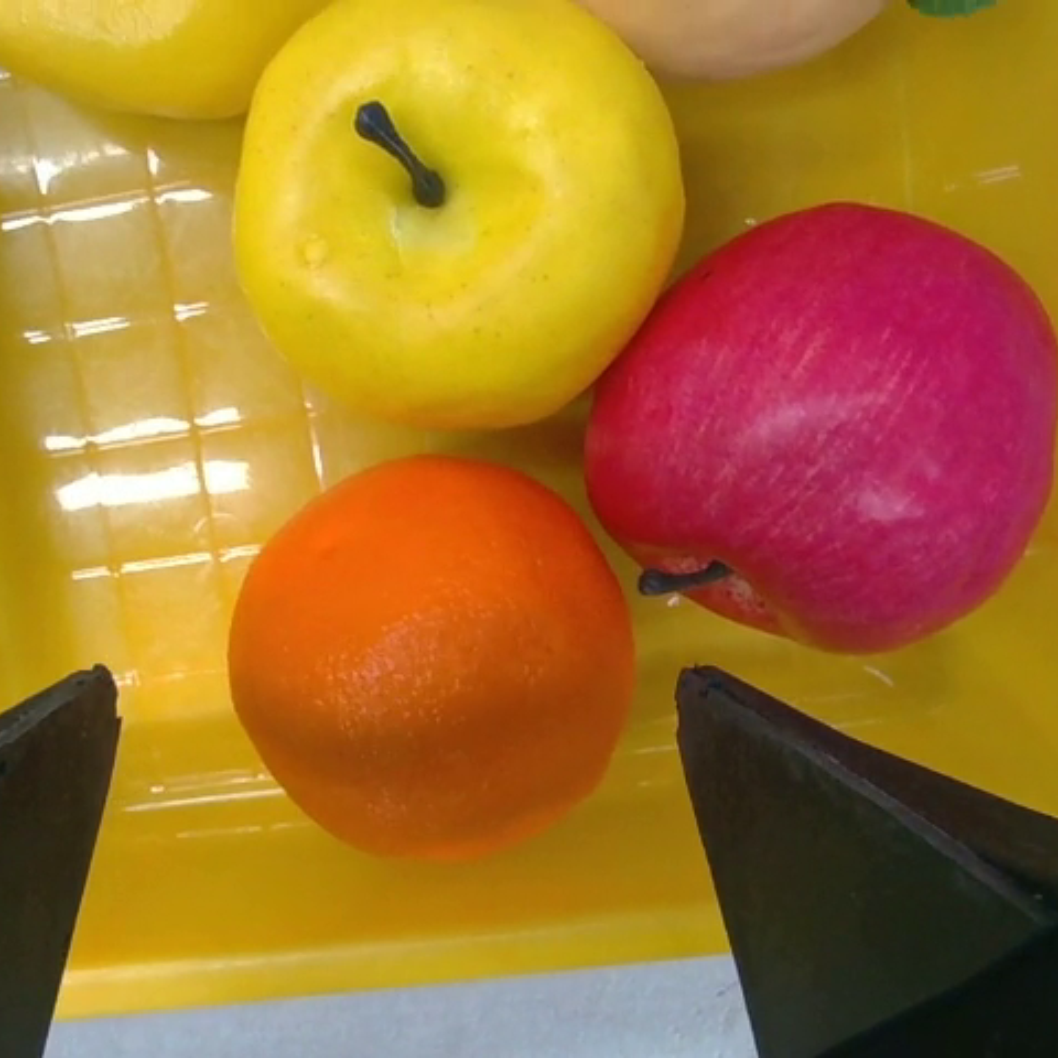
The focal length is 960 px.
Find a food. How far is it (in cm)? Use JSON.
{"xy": [433, 651], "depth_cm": 15.5}
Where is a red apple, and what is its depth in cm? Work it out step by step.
Pixel: (821, 439)
Opposite edges: (624, 352), (1047, 491)
Apparent span = sqrt((1047 - 624)^2 + (491 - 352)^2) = 445 px
Real span ≈ 6.7 cm
Depth = focal length * real span / apparent span = 960 * 6.7 / 445 = 14.5 cm
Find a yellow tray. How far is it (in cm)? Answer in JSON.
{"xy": [16, 439], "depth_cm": 22.4}
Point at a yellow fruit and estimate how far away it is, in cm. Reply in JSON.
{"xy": [139, 56], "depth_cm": 16.1}
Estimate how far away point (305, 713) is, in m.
0.161
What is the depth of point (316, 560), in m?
0.164
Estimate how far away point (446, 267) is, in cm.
14.7
